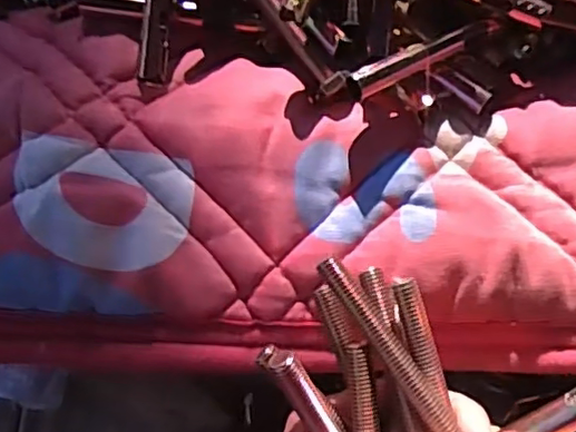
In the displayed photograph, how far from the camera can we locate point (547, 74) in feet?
0.944

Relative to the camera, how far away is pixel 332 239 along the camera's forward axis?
10.29 inches

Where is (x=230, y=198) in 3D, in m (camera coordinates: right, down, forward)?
(-0.023, -0.007, 0.266)

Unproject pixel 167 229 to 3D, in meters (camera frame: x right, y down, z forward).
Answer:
(-0.048, 0.006, 0.263)

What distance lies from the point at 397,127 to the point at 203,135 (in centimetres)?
8.1

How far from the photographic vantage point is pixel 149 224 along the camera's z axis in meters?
0.262

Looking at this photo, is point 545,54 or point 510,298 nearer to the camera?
point 510,298

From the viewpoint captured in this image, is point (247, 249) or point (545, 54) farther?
point (545, 54)

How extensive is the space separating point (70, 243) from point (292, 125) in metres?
0.098

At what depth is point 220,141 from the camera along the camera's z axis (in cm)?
26.6

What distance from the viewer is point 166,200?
26.7cm

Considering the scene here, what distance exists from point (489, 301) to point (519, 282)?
0.56 inches

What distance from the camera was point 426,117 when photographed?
0.896ft

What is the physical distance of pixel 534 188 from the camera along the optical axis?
0.858ft

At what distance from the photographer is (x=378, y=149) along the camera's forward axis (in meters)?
0.271

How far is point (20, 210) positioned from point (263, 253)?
0.094m

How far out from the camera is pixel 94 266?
25.4 cm

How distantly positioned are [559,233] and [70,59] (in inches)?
8.73

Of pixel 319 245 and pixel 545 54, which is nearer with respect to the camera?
pixel 319 245

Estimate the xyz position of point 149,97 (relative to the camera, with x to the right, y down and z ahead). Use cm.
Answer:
(-5.8, -5.0, 28.2)

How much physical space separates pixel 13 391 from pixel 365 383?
1.606 feet
